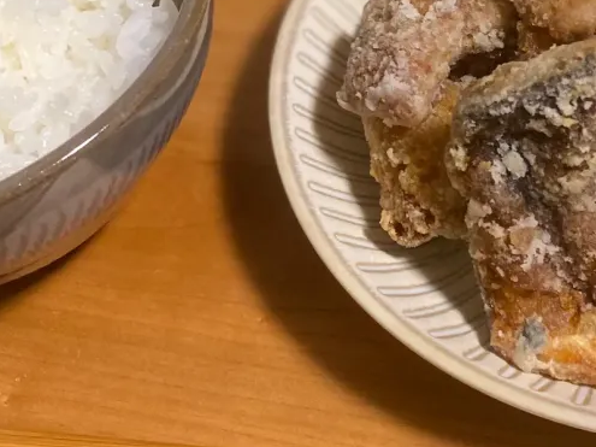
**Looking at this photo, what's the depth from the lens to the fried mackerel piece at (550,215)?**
~36.0 cm.

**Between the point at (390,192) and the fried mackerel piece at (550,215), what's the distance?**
~4.3 cm.

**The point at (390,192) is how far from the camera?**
~38.1 cm.

